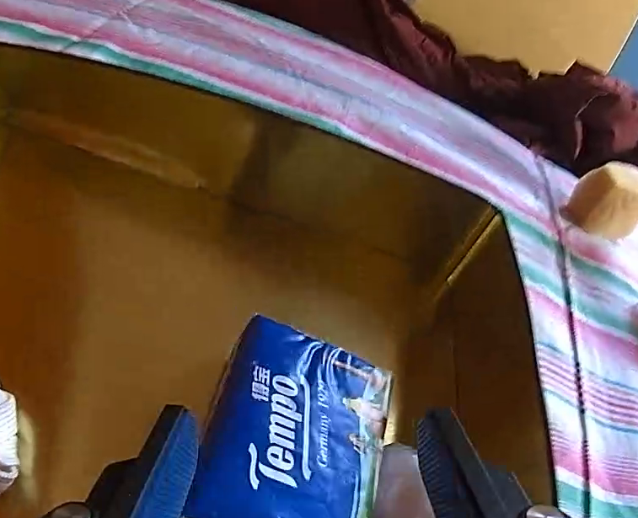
Operator: Quick one: point (613, 154) nearer the lens than point (259, 368)?
Robot: Nope
Operator: So how far away from us is point (358, 100) in this picture? Roughly is fine.
Robot: Approximately 35 cm
Operator: From where this photo was taken, how far away is point (93, 513)? Roughly is fine.
Robot: Approximately 7 cm
Operator: point (5, 97) vs point (30, 395), which is further away
Robot: Point (5, 97)
Operator: Work out how far point (555, 174) is from the camera's viewpoint. Roughly is fine.
Robot: Approximately 41 cm
